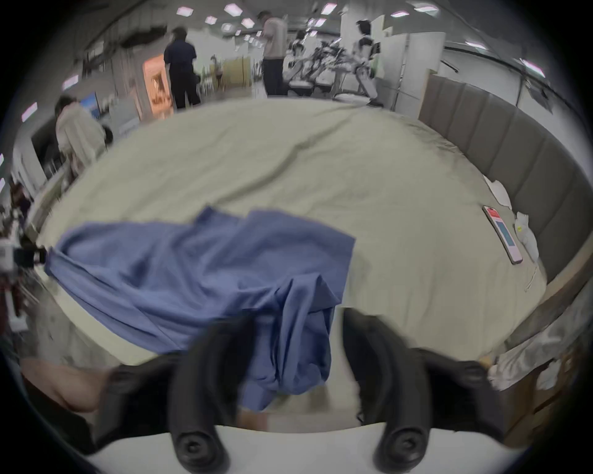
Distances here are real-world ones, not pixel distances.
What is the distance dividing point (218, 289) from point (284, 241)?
98 mm

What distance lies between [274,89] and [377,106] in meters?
1.70

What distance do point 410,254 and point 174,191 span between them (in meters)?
0.36

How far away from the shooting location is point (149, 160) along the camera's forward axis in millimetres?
326

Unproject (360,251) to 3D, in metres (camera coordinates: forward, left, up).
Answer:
(0.185, -0.071, -0.016)

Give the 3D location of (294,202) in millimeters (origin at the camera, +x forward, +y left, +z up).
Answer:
(227, 2, 45)

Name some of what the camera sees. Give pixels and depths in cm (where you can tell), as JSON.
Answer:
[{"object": "shirt", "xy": [176, 272], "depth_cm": 19.1}, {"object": "phone", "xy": [501, 234]}, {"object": "padded grey headboard", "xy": [513, 154]}]

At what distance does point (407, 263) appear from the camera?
0.18 m

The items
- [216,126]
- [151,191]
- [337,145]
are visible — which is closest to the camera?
[151,191]

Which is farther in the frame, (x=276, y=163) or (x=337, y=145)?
(x=337, y=145)

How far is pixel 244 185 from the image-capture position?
9.62 inches

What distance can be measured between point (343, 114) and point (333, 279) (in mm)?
637

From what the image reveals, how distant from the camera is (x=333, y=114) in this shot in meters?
0.53

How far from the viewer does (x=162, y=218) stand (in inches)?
8.10

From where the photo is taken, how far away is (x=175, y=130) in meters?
0.47

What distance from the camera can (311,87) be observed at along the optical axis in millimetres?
2787

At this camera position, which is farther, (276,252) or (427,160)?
(427,160)

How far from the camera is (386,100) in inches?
97.32
